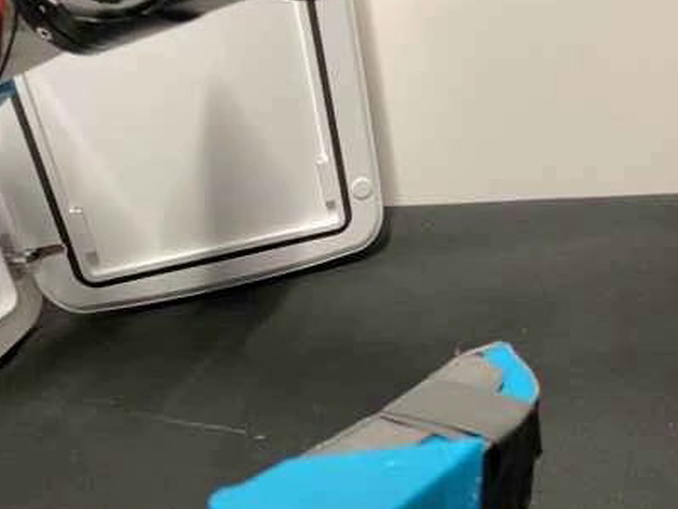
- nearer item, pixel <7, 487> vs pixel <650, 7>: pixel <7, 487>
- camera depth of pixel <369, 220> (m): 0.55
- sensor-to-pixel <568, 244> distance (m): 0.55
- closer one (pixel <163, 410>, pixel <176, 180>): pixel <163, 410>
- pixel <286, 124> range from camera (m): 0.52
- pixel <163, 410> distance from pixel <650, 7> (m): 0.45
